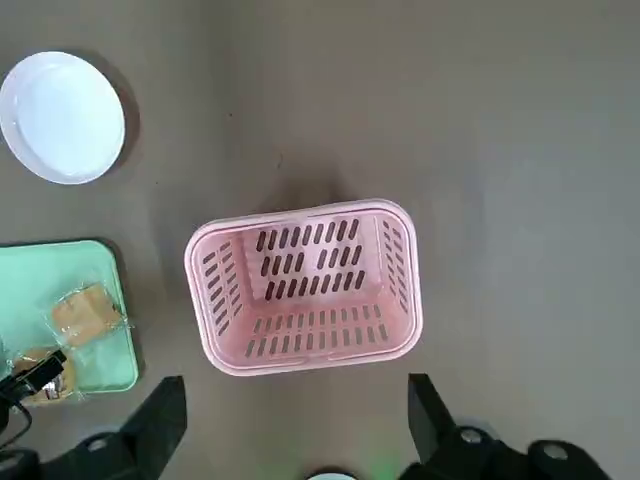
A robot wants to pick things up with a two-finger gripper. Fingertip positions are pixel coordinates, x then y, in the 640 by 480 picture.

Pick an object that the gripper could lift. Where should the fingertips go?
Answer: [[292, 199], [297, 227]]

